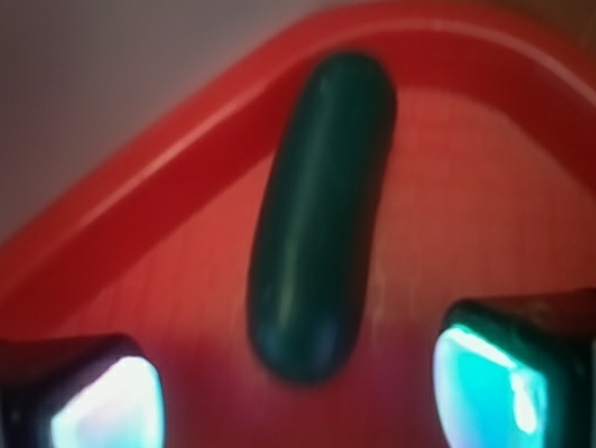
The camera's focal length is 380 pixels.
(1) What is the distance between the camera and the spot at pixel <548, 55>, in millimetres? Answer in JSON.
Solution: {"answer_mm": 82}
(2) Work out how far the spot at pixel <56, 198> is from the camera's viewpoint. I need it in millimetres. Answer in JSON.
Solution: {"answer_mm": 88}
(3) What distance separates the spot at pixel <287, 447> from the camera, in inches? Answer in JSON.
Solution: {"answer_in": 3.2}
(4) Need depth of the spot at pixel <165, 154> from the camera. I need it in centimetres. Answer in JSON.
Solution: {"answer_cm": 8.7}
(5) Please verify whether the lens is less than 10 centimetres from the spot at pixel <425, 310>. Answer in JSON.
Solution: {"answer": true}
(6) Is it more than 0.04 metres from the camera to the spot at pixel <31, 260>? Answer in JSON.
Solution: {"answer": true}
